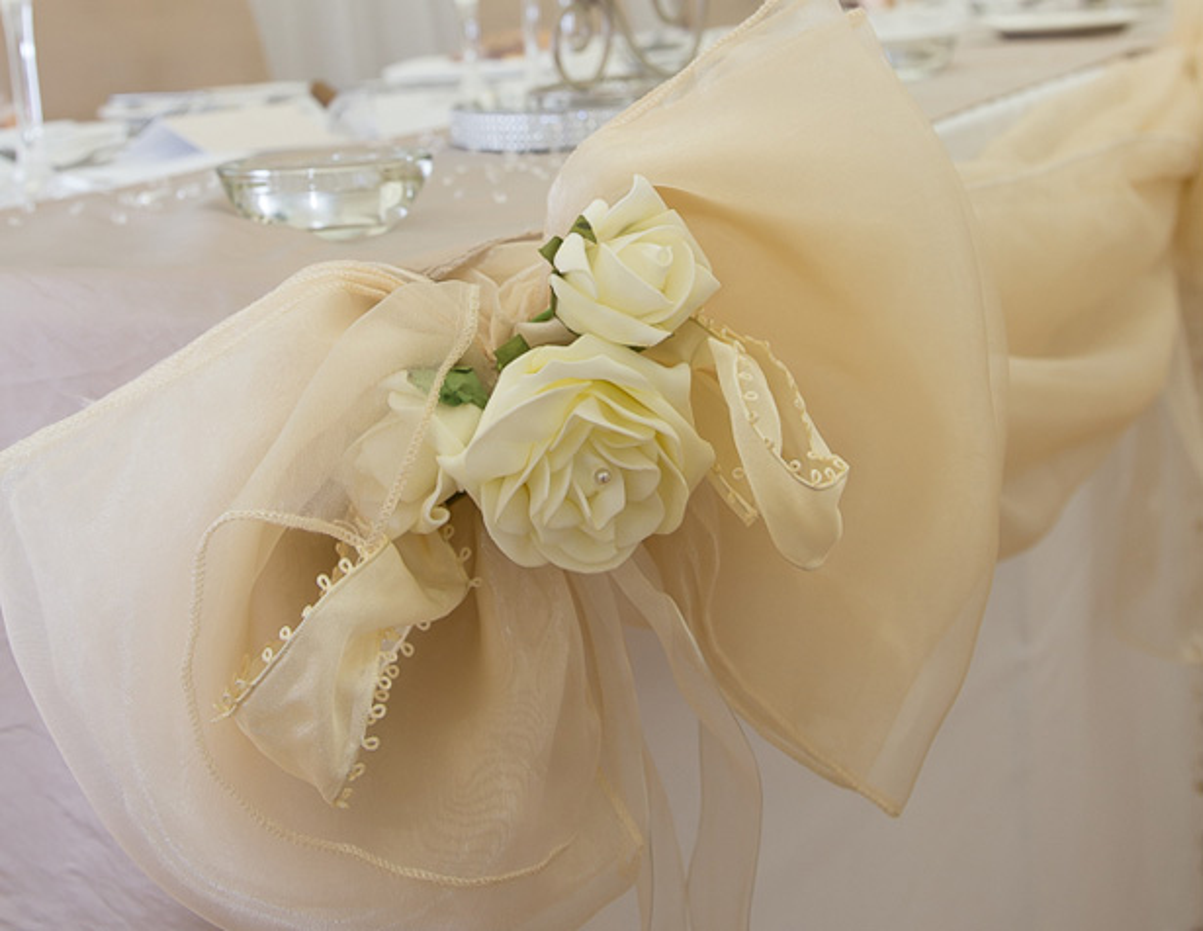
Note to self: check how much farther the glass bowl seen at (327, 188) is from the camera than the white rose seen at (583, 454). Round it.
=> Around 0.27 m deeper.
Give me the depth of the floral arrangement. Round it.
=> It's about 0.70 m away.
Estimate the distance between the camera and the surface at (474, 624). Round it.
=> The camera is 0.79 m from the surface at (474, 624).
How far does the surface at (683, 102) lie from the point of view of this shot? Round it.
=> Looks like 0.81 m.
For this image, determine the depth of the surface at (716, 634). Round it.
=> Roughly 0.85 m from the viewpoint.
